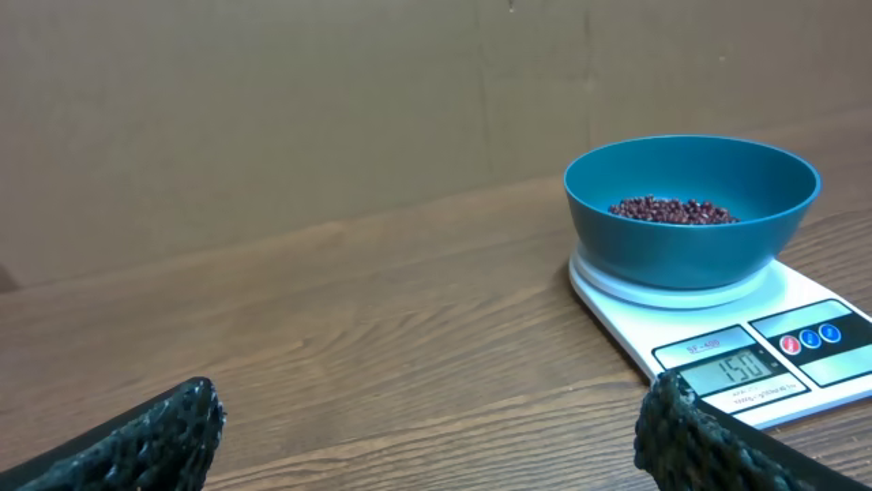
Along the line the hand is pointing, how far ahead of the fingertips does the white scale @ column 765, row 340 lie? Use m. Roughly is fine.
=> That'd be 0.16 metres.
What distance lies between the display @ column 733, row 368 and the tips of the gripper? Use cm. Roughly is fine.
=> That's about 26 centimetres.
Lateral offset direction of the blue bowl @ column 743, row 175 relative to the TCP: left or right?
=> Confirmed: right.
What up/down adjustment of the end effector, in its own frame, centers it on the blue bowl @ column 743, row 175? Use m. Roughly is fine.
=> The gripper's vertical error to the blue bowl @ column 743, row 175, expressed in its own frame, is 0.03 metres down.
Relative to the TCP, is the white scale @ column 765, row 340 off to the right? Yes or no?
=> yes
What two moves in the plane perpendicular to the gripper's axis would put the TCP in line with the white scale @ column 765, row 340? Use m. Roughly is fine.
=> It's 0.21 metres right and 0.11 metres down in the gripper's frame.
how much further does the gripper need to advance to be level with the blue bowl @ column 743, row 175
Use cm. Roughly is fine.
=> Close to 28 centimetres.
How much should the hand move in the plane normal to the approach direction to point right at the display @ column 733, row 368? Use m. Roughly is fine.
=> The in-plane displacement from the gripper axis to the display @ column 733, row 368 amounts to 0.19 metres right and 0.12 metres down.
